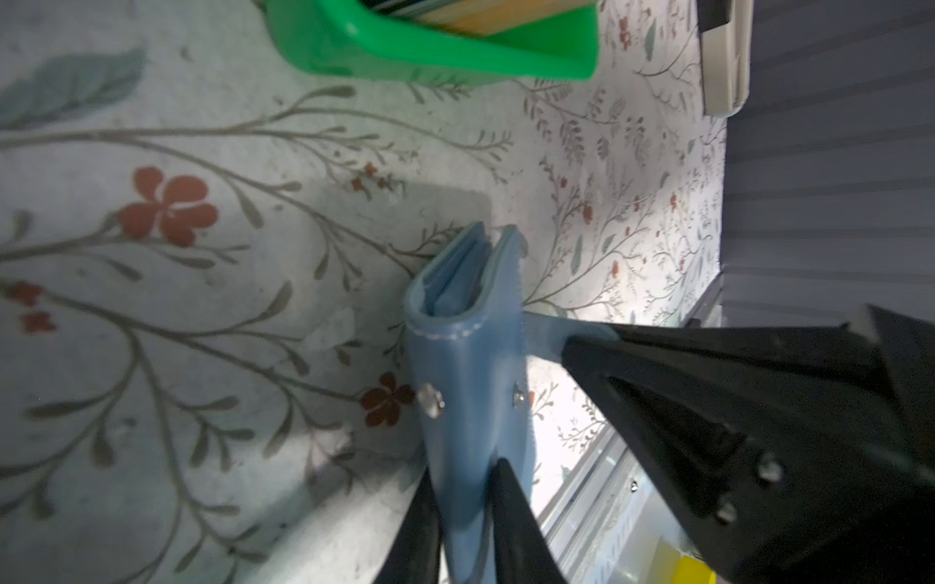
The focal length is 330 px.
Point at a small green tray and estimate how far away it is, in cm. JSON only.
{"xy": [371, 43], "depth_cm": 5.3}
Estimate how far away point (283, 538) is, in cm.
9.0
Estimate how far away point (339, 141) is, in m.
0.091
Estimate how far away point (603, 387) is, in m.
0.122
